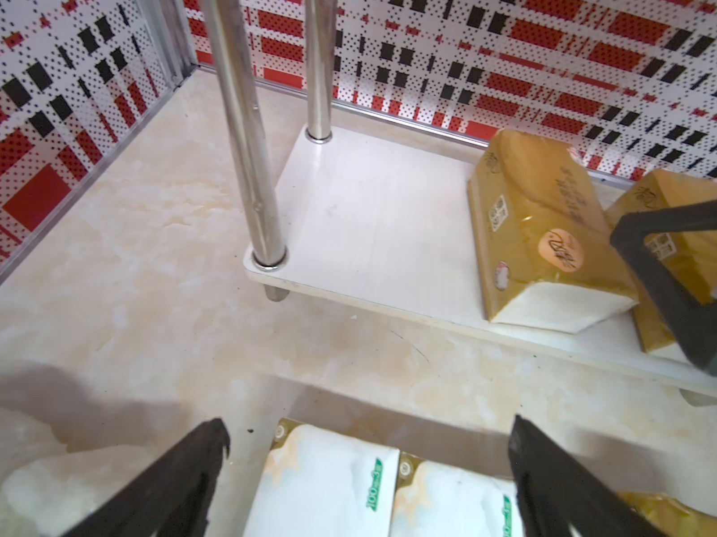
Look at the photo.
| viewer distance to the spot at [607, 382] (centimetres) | 32.0 |
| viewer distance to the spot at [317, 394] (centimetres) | 27.4 |
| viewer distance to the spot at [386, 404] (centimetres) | 27.9 |
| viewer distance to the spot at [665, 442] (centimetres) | 29.8 |
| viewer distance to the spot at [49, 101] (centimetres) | 34.3 |
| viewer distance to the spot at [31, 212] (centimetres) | 35.1 |
